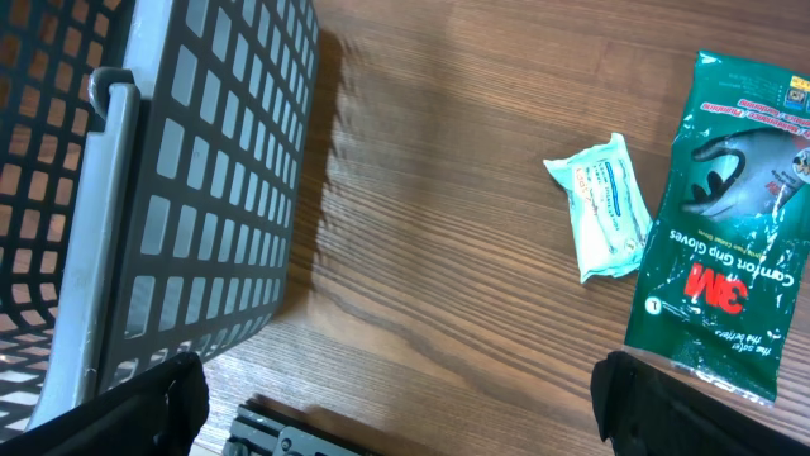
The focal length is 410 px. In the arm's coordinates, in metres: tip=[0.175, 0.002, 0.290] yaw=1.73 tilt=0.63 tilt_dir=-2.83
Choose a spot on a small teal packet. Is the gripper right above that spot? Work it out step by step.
Small teal packet: at (611, 222)
Going straight down, the gripper lands at: (438, 315)
Error right in the image ≈ 0.152 m
Error up in the image ≈ 0.084 m
Image right, in the arm's axes = (cos(yaw), sin(yaw)) = (cos(1.73), sin(1.73)) = (-0.159, 0.987)
Image up, in the arm's axes = (-sin(yaw), cos(yaw)) = (-0.987, -0.159)
Move = error right * image right + error up * image up = 0.152 * (-0.159, 0.987) + 0.084 * (-0.987, -0.159) = (-0.107, 0.137) m
Goal = tip + move = (0.175, 0.002) + (-0.107, 0.137) = (0.068, 0.139) m
Length of the move = sqrt((-0.107)^2 + 0.137^2) = 0.174 m
Lined up (within 0.02 m)? 0.174 >= 0.02, so no
